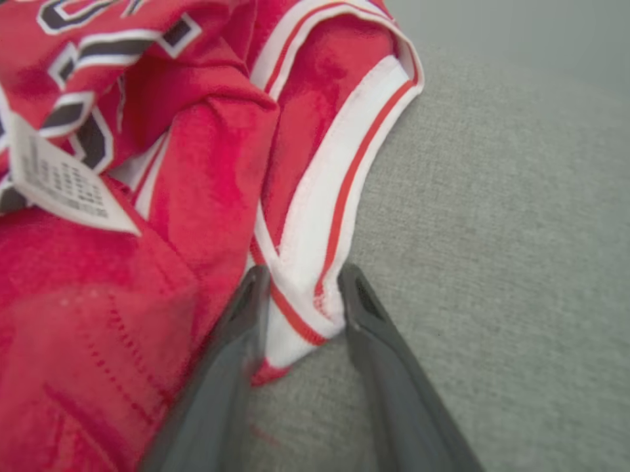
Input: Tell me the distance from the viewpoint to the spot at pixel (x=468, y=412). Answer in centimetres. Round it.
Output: I'd say 8 cm.
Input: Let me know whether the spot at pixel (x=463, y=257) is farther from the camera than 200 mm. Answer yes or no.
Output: no
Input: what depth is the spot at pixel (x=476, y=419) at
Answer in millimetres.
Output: Roughly 76 mm.
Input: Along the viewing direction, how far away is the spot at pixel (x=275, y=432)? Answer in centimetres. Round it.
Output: The camera is 7 cm from the spot at pixel (x=275, y=432).
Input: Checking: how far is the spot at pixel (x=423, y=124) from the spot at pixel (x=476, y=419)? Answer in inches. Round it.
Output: I get 5 in.
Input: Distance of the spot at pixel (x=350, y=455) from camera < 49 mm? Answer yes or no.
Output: no
